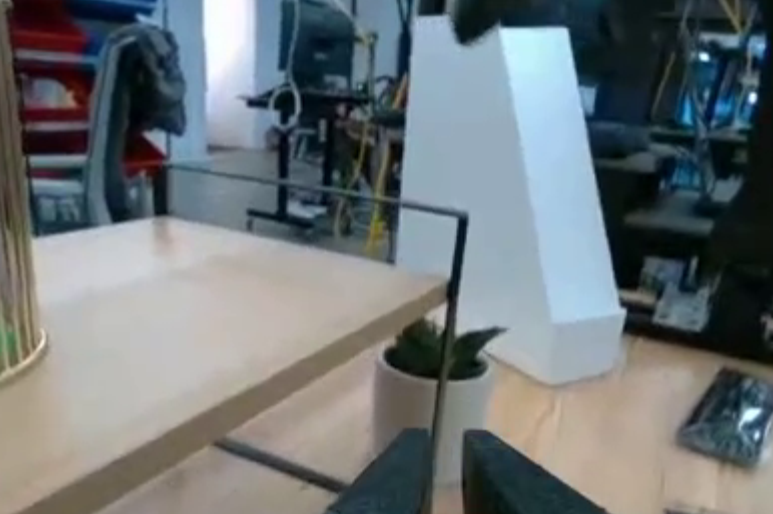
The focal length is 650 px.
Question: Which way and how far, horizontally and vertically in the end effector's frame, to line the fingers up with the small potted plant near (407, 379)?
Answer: 0.2 cm left; 9.7 cm down

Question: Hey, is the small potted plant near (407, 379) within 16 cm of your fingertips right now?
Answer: no

